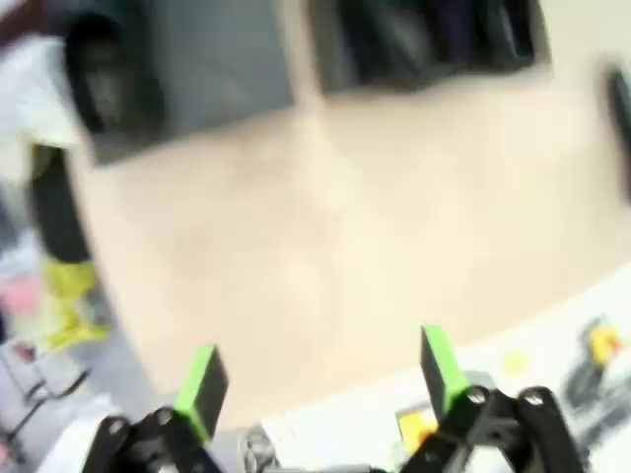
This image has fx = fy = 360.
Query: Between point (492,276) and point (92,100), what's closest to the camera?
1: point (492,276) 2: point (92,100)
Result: 2: point (92,100)
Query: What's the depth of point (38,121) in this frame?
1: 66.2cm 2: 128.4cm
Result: 1: 66.2cm
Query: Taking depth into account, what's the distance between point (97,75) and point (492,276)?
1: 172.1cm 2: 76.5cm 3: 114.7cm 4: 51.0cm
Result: 4: 51.0cm
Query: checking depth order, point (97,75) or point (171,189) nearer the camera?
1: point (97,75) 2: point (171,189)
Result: 1: point (97,75)
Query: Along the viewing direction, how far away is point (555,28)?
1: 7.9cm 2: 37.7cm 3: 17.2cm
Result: 2: 37.7cm
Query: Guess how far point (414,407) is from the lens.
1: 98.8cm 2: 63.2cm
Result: 2: 63.2cm
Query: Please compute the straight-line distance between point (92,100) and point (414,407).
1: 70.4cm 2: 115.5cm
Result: 1: 70.4cm
